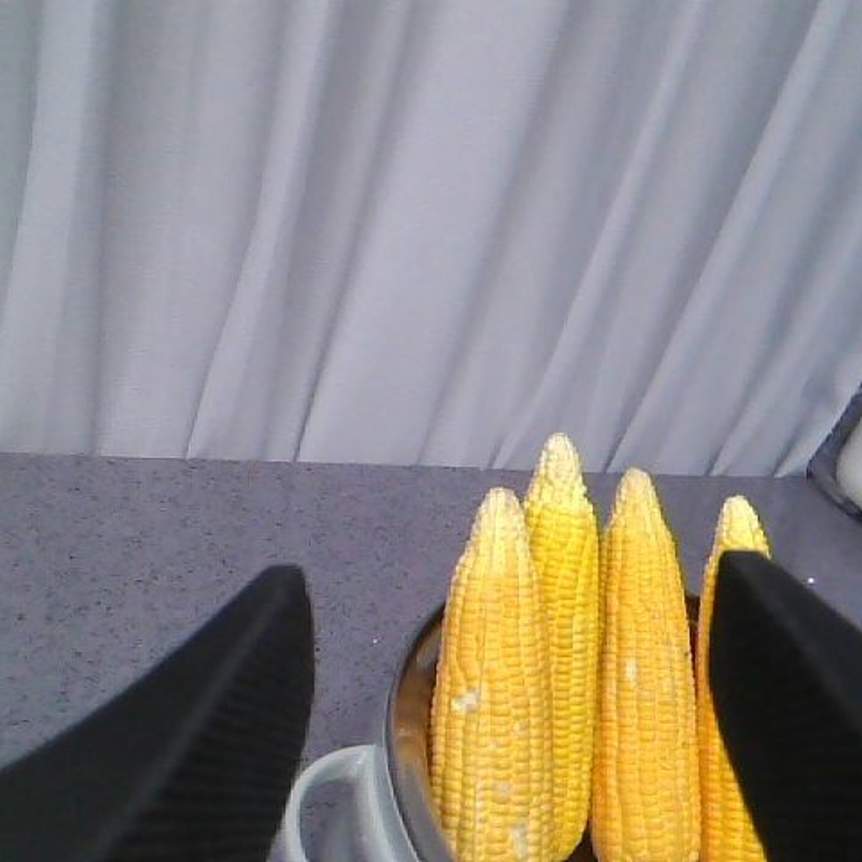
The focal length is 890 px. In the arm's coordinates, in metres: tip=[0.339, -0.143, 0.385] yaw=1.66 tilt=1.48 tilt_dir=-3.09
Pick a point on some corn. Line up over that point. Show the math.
Corn: pixel (647, 794)
Going straight down, the gripper lands: below the image
Gap right in the image ~ 0.136 m
Gap up in the image ~ 0.170 m
Image right, in the arm's axes = (cos(yaw), sin(yaw)) = (cos(1.66), sin(1.66)) = (-0.089, 0.996)
Image up, in the arm's axes = (-sin(yaw), cos(yaw)) = (-0.996, -0.089)
Move = gap right * image right + gap up * image up = 0.136 * (-0.089, 0.996) + 0.170 * (-0.996, -0.089) = (-0.181, 0.120) m
Target = tip + move = (0.339, -0.143) + (-0.181, 0.120) = (0.158, -0.023) m
Length of the move = sqrt((-0.181)**2 + 0.120**2) = 0.217 m
Lined up before moving (within 0.02 m)? 0.217 >= 0.02, so no
